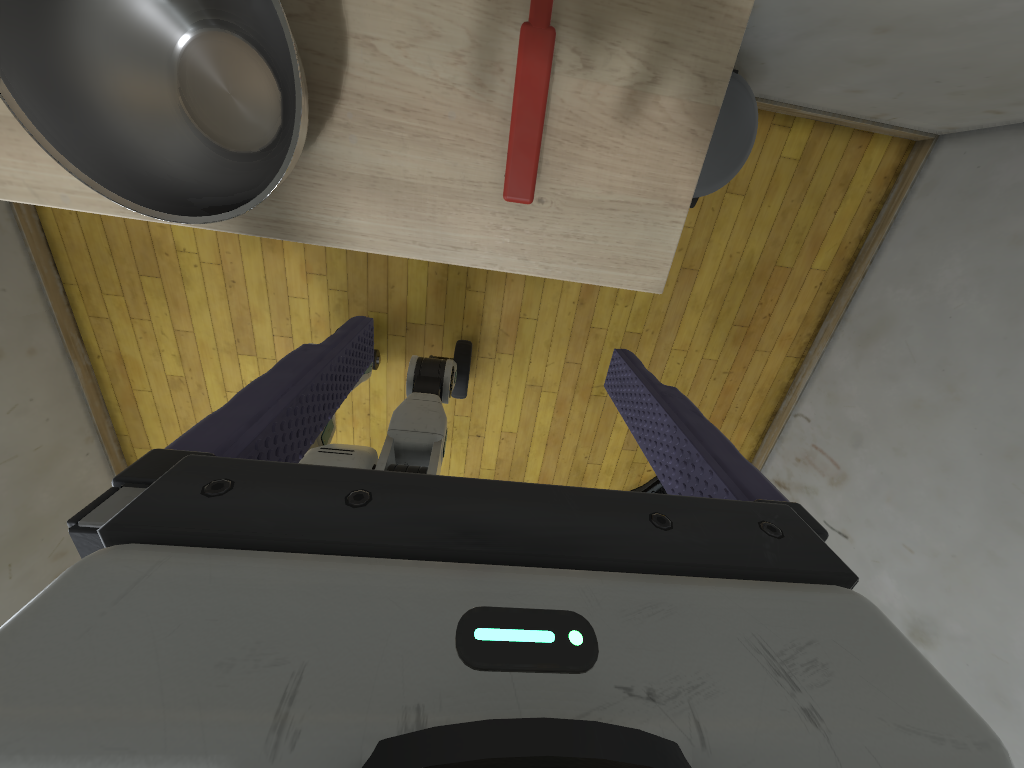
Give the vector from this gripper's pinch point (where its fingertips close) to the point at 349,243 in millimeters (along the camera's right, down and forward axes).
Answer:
(-208, -171, 297)

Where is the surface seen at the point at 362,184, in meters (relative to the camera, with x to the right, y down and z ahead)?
(-0.188, -0.251, 0.476)

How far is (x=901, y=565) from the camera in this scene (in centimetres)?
111.6

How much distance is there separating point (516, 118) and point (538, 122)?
0.024m

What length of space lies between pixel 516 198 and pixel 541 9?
6.46 inches

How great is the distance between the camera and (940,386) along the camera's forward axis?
107.1 centimetres

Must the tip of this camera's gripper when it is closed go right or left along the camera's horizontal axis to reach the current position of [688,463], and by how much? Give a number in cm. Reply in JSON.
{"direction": "right", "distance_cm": 6.9}

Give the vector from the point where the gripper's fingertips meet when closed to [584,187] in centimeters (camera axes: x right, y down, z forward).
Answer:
(10.3, -23.8, 28.2)

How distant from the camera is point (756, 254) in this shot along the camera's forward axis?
1323mm

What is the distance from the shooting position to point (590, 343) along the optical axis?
4.717ft

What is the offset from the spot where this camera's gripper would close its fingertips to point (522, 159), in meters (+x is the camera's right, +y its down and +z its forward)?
(0.021, -0.230, 0.208)

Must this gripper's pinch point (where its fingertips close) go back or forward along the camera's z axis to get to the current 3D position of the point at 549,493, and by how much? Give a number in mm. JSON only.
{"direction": "back", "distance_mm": 129}

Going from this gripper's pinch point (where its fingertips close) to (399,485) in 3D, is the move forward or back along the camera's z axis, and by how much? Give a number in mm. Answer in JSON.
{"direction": "back", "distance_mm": 134}

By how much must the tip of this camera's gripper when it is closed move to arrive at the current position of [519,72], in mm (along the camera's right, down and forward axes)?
(17, -299, 175)

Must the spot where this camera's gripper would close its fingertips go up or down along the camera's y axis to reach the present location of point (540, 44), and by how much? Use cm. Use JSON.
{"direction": "up", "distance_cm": 31.9}

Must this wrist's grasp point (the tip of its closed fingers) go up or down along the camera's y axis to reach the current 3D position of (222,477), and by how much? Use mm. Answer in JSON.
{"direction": "down", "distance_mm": 34}

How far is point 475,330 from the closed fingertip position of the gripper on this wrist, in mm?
1206

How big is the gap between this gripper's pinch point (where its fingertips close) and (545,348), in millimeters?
1244

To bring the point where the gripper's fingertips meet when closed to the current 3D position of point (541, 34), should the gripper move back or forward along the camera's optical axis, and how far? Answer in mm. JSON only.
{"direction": "forward", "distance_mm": 163}
